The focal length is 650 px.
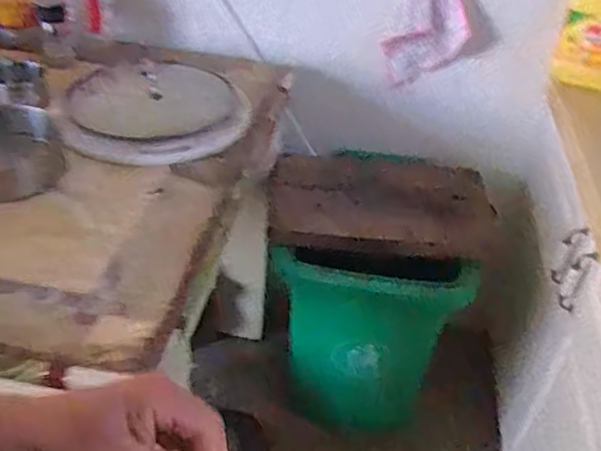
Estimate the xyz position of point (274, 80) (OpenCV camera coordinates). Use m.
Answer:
(-0.053, -0.298, 1.346)

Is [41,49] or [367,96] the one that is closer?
[41,49]

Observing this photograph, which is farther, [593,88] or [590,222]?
[593,88]

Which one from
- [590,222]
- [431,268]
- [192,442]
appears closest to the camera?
[192,442]

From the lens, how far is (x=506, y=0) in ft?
4.447

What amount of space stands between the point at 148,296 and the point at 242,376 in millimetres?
1008

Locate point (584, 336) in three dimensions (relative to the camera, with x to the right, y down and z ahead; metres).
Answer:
(0.490, 0.191, 1.115)

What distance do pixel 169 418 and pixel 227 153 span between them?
770 mm

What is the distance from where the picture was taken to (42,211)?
0.982 m

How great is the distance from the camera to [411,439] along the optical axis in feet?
5.067

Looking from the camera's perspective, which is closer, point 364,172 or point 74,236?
point 74,236

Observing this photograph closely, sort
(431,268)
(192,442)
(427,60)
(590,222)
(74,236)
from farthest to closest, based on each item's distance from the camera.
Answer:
(427,60) > (431,268) > (590,222) > (74,236) > (192,442)

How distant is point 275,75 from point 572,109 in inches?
24.32

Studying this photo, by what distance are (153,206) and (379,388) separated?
0.848 metres

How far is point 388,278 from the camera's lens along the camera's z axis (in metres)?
1.265

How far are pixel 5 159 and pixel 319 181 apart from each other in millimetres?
637

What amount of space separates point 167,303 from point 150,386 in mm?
447

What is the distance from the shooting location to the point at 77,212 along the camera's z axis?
0.984 metres

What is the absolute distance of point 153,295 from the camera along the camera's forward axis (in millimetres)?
827

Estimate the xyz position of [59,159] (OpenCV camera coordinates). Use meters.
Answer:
(-0.395, -0.109, 1.081)

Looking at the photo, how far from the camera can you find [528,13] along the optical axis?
1.355 metres

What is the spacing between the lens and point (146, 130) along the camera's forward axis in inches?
43.83

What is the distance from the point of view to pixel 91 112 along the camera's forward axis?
1130 millimetres
